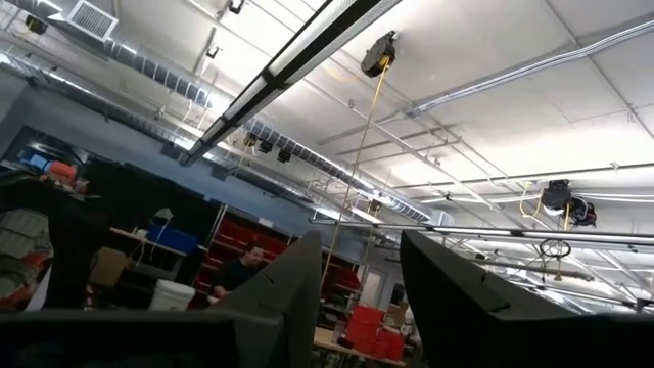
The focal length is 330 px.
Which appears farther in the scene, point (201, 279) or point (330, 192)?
point (330, 192)

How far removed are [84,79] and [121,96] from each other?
1.418ft

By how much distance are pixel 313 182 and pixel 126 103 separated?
2.69 metres

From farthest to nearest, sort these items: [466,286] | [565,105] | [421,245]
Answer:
[565,105]
[421,245]
[466,286]

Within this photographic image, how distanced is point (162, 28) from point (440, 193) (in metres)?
3.82

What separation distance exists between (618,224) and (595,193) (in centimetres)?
58.4

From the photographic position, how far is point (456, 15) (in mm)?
2079

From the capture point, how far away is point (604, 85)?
7.232ft

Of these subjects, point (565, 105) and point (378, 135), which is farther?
point (378, 135)

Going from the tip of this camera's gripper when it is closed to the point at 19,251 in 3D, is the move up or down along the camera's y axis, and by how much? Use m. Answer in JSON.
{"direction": "down", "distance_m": 0.372}

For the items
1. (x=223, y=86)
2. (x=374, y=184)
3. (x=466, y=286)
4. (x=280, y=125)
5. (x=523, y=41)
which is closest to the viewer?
(x=466, y=286)

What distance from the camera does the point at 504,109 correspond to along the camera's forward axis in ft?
9.00

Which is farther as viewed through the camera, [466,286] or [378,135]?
[378,135]

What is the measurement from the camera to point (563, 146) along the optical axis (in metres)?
2.94

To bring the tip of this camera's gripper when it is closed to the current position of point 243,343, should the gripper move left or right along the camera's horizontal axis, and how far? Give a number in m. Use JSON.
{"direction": "left", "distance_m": 0.020}

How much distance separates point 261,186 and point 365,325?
293.3 centimetres

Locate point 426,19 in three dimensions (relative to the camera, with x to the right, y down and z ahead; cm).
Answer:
(65.2, -110.3, 218.5)

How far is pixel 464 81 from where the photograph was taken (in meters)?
2.60

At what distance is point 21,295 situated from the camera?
2069mm

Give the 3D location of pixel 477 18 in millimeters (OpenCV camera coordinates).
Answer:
(930, -1042, 2047)

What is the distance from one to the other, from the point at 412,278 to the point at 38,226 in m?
2.65

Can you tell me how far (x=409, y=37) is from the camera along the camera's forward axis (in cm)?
237.3

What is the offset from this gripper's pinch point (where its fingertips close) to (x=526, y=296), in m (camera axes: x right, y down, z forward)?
(0.027, 0.003, -0.047)

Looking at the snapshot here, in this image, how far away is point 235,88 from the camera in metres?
3.66

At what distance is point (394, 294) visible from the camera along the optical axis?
5028 mm

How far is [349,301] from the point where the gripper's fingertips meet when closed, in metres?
4.87

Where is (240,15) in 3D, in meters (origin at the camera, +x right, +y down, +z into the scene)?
(-0.710, -1.377, 2.661)
